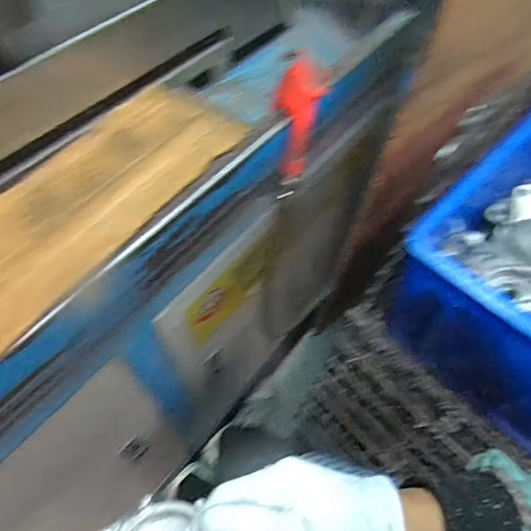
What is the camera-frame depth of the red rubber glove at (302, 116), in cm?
46.5
